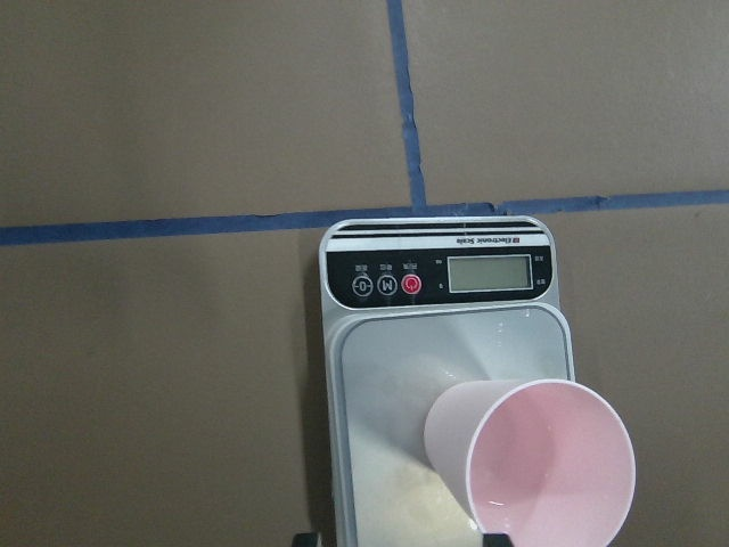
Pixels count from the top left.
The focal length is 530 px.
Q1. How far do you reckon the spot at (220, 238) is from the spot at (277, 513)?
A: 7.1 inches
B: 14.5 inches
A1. A: 7.1 inches

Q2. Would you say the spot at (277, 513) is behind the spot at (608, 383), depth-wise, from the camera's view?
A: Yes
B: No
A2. B: No

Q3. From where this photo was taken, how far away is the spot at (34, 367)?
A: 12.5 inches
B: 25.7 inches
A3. A: 12.5 inches

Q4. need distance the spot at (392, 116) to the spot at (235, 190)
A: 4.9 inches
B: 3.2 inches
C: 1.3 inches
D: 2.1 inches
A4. A: 4.9 inches

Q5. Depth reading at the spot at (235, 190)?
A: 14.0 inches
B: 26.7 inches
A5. A: 14.0 inches

